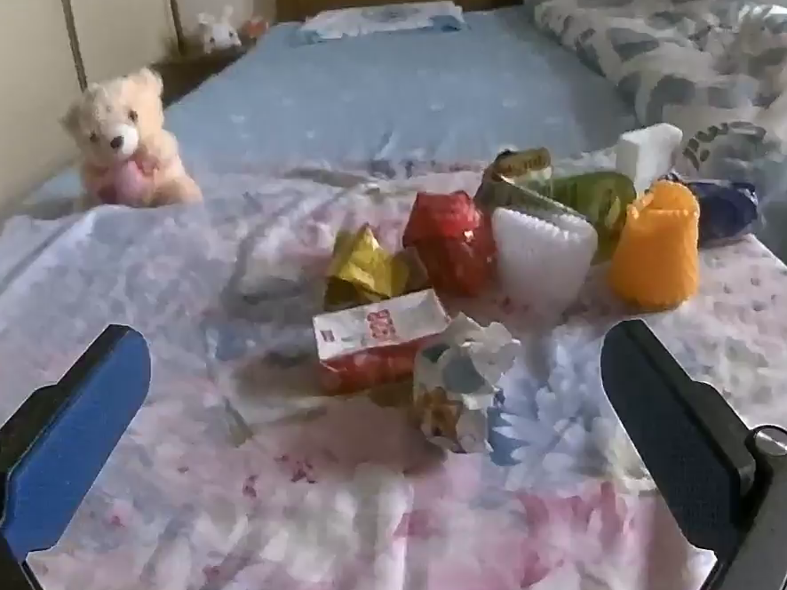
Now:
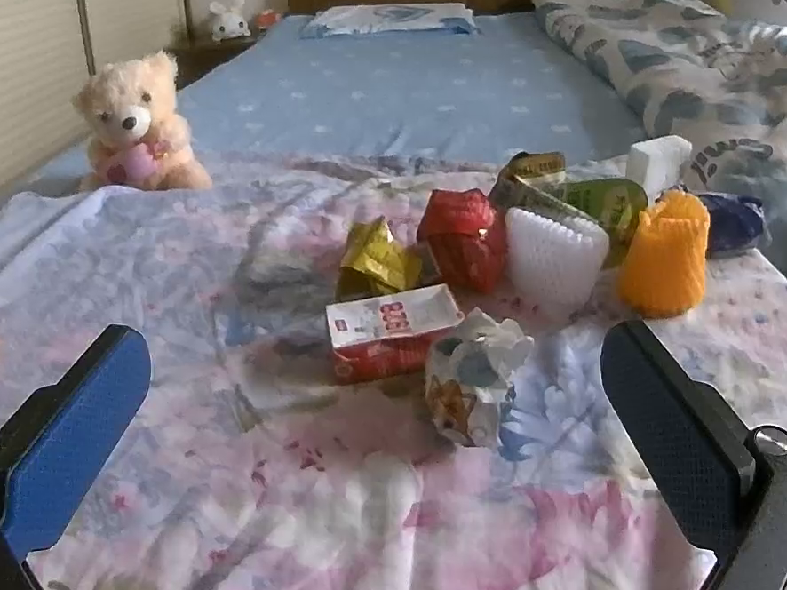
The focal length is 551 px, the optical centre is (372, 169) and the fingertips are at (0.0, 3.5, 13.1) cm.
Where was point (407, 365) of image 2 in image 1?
[395, 373]
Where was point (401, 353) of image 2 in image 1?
[388, 361]
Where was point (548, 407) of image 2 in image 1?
[539, 408]
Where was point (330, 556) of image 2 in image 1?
[322, 568]
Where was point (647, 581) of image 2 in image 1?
[644, 584]
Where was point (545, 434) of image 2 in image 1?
[537, 436]
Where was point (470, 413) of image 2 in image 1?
[457, 420]
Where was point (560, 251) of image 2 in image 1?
[547, 249]
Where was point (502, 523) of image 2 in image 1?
[493, 529]
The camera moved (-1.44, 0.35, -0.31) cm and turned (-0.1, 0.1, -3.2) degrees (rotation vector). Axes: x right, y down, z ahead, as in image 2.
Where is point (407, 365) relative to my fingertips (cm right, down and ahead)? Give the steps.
In image 1: (395, 373)
Lens distortion: small
Corrected for the turn = (395, 373) rotated by (0.1, -0.1, 3.2) degrees = (383, 373)
Shift in x = 383 − 407 = -24 px
Pixels from centre = 383 − 372 = 11 px
Depth = (focal length × move right − pixels from centre × move ahead) / shift = (551 × (-1.44) − 11 × (-0.31)) / (-24) = (-793.44 − (-3.41)) / (-24) = -790.03 / (-24) = 32.9 cm
Right of the camera ≈ 2.2 cm
Down from the camera ≈ 12.3 cm
Offset = (right, down, depth) − fingertips = (2.2, 12.3, 32.9) − (0.0, 3.5, 13.1) = (2.2, 8.8, 19.8) cm
Is that point where the fingertips would close? no
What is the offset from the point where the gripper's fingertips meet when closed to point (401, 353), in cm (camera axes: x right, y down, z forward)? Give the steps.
In image 1: (388, 361)
Lens distortion: small
Corrected for the turn = (388, 361) rotated by (0.1, -0.1, 3.2) degrees = (376, 360)
Shift in x = 376 − 401 = -25 px
Pixels from centre = 376 − 372 = 4 px
Depth = (focal length × move right − pixels from centre × move ahead) / shift = (551 × (-1.44) − 4 × (-0.31)) / (-25) = (-793.44 − (-1.24)) / (-25) = -792.2 / (-25) = 31.7 cm
Right of the camera ≈ 1.7 cm
Down from the camera ≈ 11.0 cm
Offset = (right, down, depth) − fingertips = (1.7, 11.0, 31.7) − (0.0, 3.5, 13.1) = (1.7, 7.5, 18.6) cm
Is that point where the fingertips would close? no
